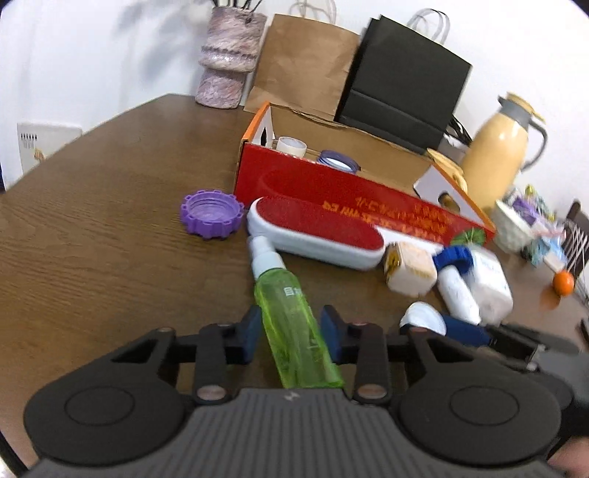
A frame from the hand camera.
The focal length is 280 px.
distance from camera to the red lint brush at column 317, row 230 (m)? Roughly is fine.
Roughly 0.24 m.
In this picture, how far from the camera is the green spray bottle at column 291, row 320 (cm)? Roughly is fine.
Roughly 14 cm.
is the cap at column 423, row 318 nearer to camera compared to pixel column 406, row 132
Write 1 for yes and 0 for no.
1
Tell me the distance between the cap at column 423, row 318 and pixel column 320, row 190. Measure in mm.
Roughly 150 mm.
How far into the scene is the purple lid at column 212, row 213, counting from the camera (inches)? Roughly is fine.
Roughly 9 in.
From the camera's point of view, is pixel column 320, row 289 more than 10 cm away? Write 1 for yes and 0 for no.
1
